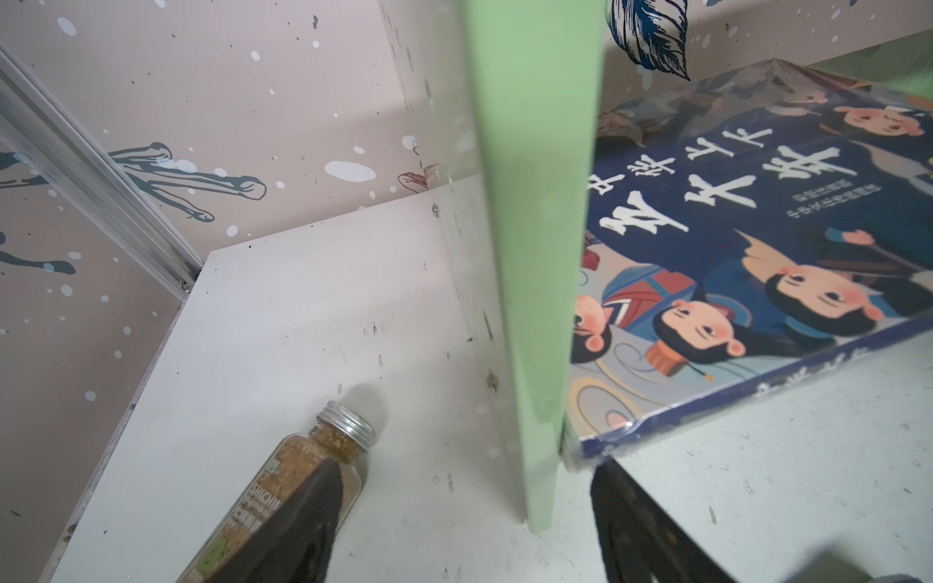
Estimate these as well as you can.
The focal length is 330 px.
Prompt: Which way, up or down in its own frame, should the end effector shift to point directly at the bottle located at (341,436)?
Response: down

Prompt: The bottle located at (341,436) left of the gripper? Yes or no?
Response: Yes

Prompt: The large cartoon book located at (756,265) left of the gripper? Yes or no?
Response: No

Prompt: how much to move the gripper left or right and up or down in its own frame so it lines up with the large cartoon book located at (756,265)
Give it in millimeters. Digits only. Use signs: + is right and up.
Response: 104, 41

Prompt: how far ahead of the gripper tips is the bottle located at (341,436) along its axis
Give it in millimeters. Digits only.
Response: 93

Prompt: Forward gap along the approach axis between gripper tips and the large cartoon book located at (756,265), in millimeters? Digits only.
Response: 43

